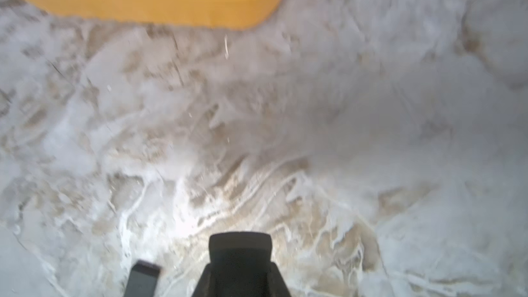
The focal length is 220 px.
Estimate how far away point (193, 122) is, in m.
0.195
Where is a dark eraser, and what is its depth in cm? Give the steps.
Position in the image: (146, 272)
Opposite edges: (125, 288), (152, 295)
Apparent span = √((152 - 125)² + (295 - 288)²) = 28 px
Real span ≈ 2.5 cm
Distance = focal length × real span / apparent span = 220 × 2.5 / 28 = 19.6 cm
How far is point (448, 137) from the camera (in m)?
0.194
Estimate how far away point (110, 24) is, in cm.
19.0
